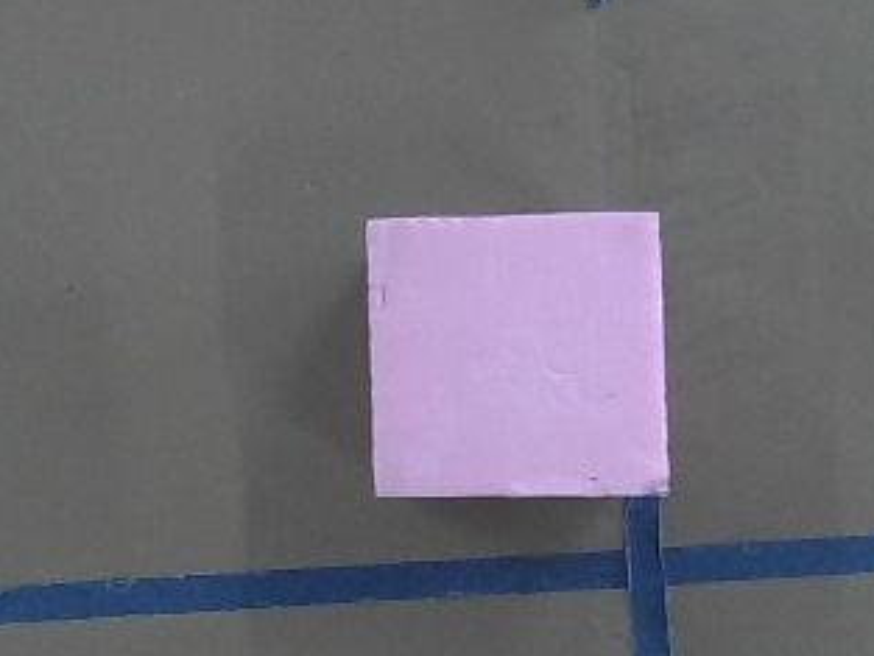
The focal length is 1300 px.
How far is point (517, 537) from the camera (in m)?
0.329
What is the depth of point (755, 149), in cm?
33.1
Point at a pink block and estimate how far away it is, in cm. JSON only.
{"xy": [517, 325], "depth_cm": 27.2}
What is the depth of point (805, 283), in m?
0.330
